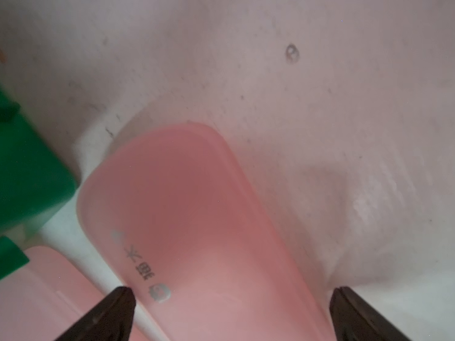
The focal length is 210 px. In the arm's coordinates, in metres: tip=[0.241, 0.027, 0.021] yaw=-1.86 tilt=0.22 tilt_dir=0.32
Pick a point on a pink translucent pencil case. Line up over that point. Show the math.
Pink translucent pencil case: pixel (24, 311)
Where the gripper would land: (244, 281)
Offset right in the picture ≈ -0.143 m
Offset up in the picture ≈ -0.037 m
Picture right, in the arm's axes = (cos(yaw), sin(yaw)) = (cos(-1.86), sin(-1.86)) = (-0.285, -0.958)
Picture up, in the arm's axes = (-sin(yaw), cos(yaw)) = (0.958, -0.285)
Move = offset right × picture right + offset up × picture up = -0.143 × (-0.285, -0.958) + (-0.037) × (0.958, -0.285) = (0.005, 0.148) m
Target = tip + move = (0.241, 0.027) + (0.005, 0.148) = (0.246, 0.175) m
Length of the move = √(0.005² + 0.148²) = 0.148 m
Lined up already (within 0.02 m)? 0.148 ≥ 0.02, so no
